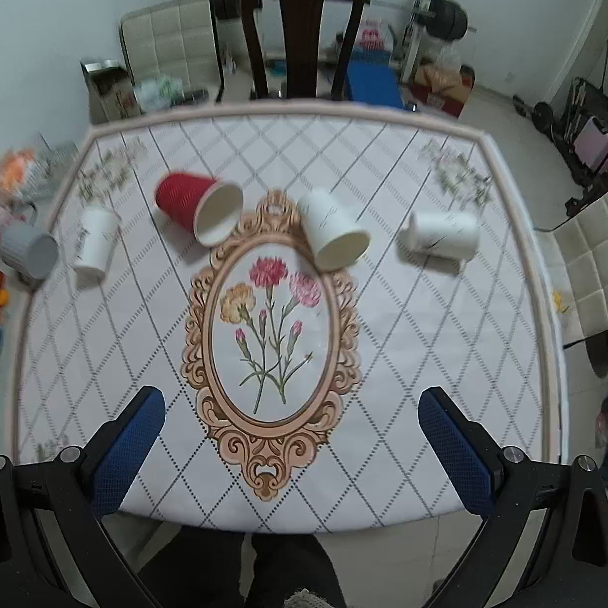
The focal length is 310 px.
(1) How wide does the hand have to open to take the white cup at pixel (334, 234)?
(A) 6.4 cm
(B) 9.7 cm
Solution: A
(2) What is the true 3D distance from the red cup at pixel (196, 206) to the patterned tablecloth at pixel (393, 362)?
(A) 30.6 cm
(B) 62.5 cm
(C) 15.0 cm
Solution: A
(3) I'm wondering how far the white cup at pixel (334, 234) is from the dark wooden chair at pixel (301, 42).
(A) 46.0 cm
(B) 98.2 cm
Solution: B
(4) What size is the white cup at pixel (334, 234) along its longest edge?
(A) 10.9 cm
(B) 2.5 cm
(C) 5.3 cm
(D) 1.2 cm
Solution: A
